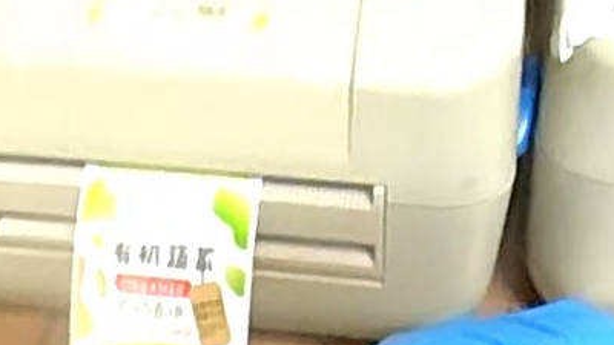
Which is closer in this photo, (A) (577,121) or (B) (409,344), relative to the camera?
(B) (409,344)

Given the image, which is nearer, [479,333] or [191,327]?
[479,333]

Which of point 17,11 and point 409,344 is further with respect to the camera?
point 17,11

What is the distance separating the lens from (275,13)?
0.29m

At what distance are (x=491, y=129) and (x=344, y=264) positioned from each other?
0.215 feet

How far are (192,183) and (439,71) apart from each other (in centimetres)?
8.1

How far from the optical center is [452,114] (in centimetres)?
28.3

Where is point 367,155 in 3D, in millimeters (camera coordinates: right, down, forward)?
(17, -5, 291)

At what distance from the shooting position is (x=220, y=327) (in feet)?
0.99

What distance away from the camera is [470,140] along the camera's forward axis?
11.32 inches

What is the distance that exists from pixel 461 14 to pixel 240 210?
85 mm

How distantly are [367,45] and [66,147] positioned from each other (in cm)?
9.7

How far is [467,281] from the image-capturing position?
33.2 centimetres

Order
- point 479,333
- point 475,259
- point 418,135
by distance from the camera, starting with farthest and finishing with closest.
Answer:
point 475,259
point 418,135
point 479,333

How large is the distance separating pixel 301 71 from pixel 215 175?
4.5 centimetres

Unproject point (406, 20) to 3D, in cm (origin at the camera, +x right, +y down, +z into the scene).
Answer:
(2.7, -4.1, 28.3)

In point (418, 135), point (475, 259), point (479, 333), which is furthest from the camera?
point (475, 259)

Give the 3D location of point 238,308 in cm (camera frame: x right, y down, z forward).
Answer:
(-2.0, 4.0, 30.3)

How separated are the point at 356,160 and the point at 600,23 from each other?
77 millimetres

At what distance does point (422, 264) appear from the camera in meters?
0.32

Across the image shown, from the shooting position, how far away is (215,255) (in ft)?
0.99

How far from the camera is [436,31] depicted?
0.928 feet

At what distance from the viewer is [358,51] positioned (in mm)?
281
